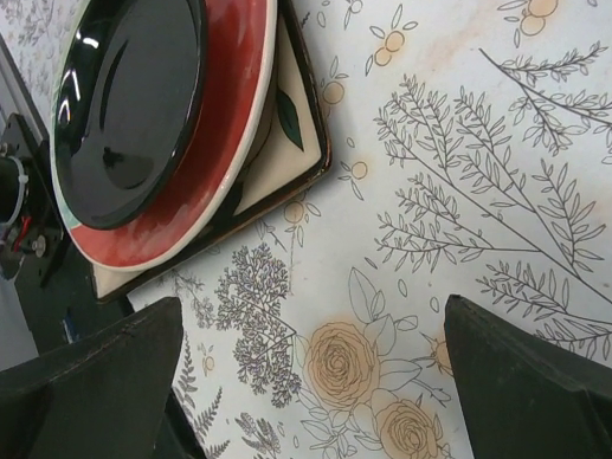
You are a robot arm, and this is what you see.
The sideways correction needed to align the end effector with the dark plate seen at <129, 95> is 4.1 inches to the left.
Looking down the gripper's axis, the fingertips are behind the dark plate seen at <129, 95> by 5.9 inches.
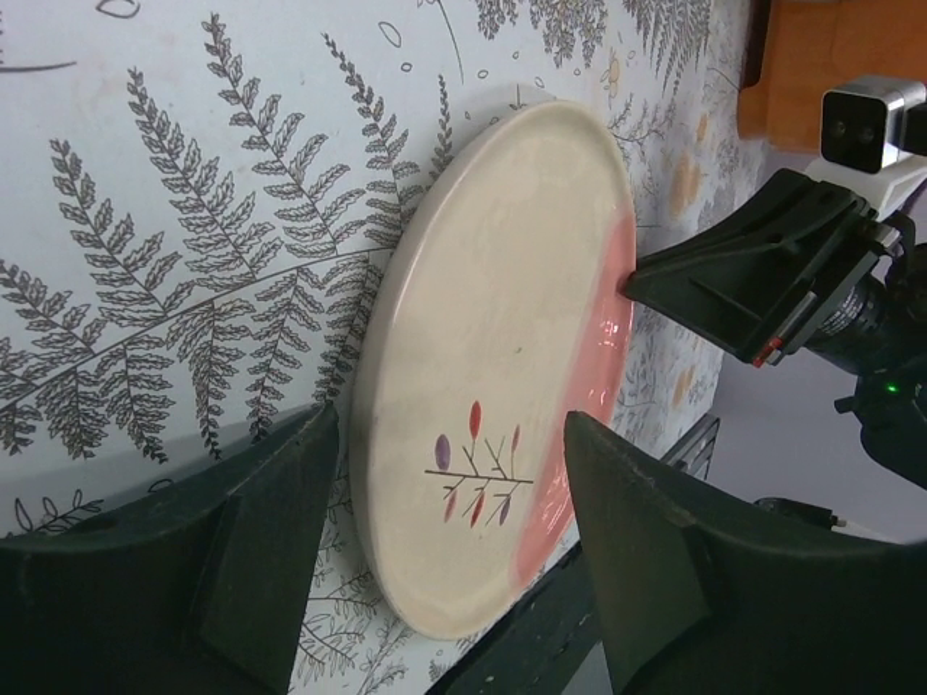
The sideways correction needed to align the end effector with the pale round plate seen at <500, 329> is 0.7 inches to the right.
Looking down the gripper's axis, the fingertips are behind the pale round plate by 2.3 inches.
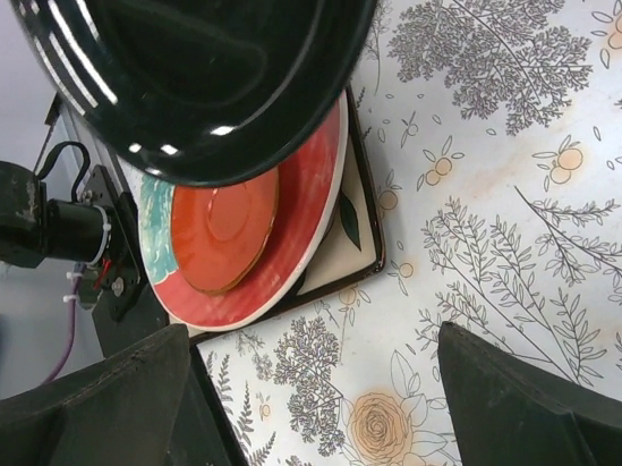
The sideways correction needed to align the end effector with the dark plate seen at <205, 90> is 1.4 inches to the left.
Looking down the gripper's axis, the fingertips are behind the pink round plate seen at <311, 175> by 5.3 inches.
